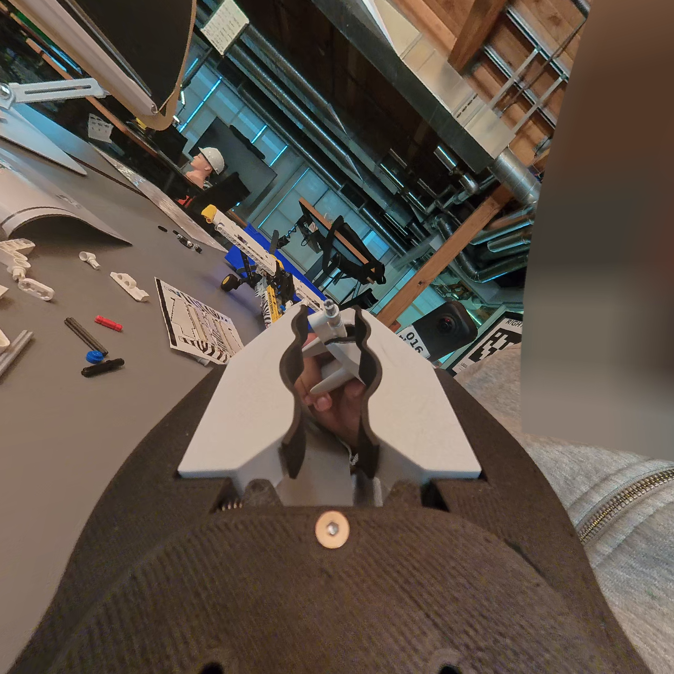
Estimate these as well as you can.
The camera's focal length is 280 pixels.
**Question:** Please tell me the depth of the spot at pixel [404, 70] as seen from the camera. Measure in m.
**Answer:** 2.37 m

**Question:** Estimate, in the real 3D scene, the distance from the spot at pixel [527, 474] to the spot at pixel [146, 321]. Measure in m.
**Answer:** 0.27 m

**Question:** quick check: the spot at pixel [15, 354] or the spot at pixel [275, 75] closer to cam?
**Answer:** The spot at pixel [15, 354]

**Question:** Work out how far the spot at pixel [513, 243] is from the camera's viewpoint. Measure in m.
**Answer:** 2.87 m

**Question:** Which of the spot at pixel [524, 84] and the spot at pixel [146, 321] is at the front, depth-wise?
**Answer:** The spot at pixel [146, 321]

